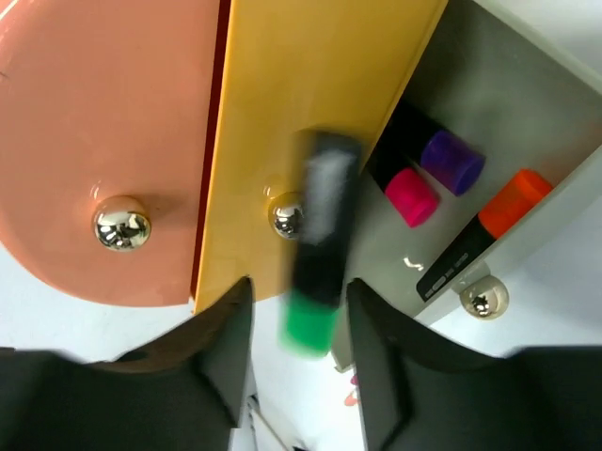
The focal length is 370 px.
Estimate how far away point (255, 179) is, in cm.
16.0
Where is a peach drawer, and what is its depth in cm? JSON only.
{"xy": [104, 123], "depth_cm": 12.5}
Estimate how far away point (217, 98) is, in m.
0.13
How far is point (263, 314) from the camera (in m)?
0.65
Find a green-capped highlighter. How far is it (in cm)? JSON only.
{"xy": [315, 283], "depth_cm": 16.3}
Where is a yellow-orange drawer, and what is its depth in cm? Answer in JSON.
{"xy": [301, 85], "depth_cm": 13.1}
